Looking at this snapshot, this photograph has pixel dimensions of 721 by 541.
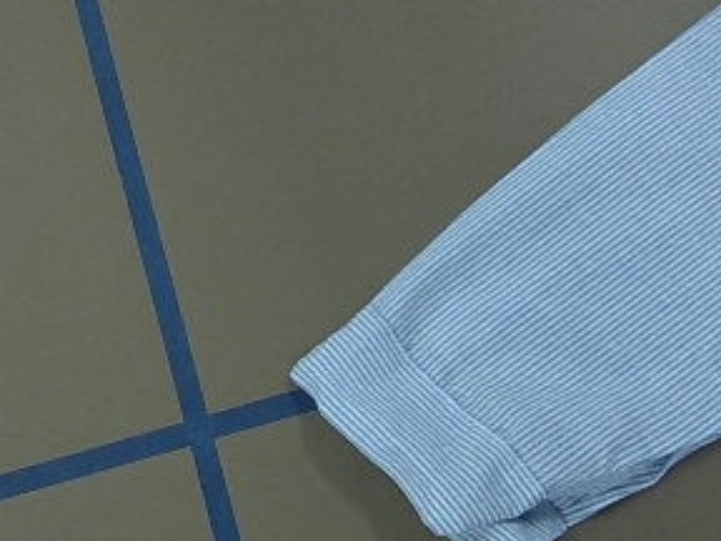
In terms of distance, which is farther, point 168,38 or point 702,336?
point 168,38

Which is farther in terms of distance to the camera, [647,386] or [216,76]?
[216,76]

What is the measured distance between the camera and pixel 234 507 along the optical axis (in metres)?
0.449

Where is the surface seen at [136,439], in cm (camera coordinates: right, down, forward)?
(-8.9, 6.7, 45.6)

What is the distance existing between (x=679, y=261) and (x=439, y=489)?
13.4 centimetres

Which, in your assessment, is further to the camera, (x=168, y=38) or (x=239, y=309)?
(x=168, y=38)

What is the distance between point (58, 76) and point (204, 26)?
66mm

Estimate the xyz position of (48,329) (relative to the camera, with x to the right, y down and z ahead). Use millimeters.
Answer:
(-128, 24, 468)

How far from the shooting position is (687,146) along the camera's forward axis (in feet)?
1.569

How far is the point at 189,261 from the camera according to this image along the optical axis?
18.67 inches

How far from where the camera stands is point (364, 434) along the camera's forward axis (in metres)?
0.438

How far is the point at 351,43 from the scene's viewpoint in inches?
19.56

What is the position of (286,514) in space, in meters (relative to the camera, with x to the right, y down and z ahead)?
(-0.029, 0.095, 0.448)

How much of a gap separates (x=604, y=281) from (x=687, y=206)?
0.045 m

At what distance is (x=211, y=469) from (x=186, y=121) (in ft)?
0.481

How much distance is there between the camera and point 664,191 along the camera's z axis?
476mm

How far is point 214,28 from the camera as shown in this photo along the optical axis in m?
0.500

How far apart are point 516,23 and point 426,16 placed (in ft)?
0.123

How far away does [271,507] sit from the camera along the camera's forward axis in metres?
0.449

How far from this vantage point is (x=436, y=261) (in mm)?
467

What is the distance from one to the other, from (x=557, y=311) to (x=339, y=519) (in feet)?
0.385
